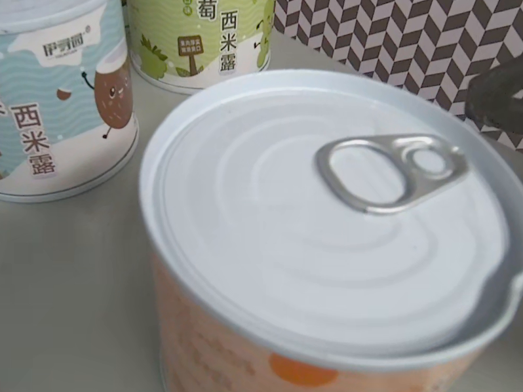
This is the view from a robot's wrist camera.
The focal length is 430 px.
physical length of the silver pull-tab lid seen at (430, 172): 3.2 centimeters.
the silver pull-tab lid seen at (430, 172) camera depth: 9.5 centimeters.
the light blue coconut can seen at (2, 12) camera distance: 13.2 centimeters.
